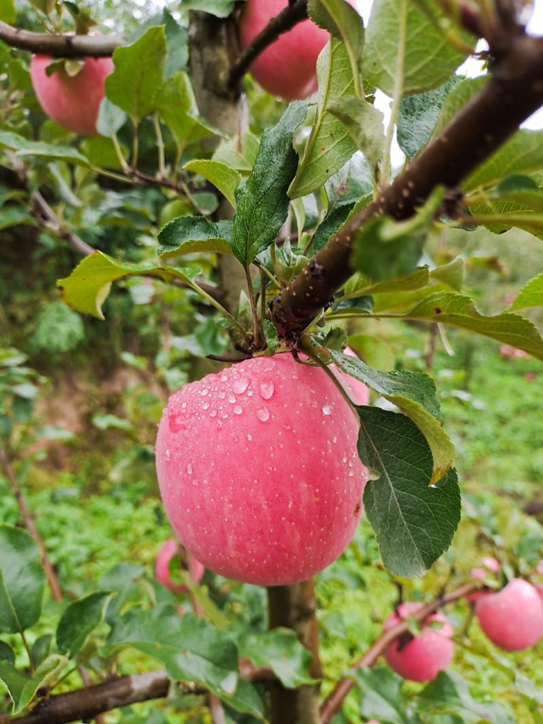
1. How far off is the pink apple at (260, 471) from whoever took this picture in cm? No need to be exact.
Approximately 24 centimetres.
2. Of the surface at (525, 340) and the surface at (459, 142), which is a longer way from the camera?
Probably the surface at (525, 340).
3. If I'm looking through this camera, how far away is the green leaf at (404, 494) in cm? No need to be exact.
The camera is 23 centimetres from the green leaf at (404, 494).
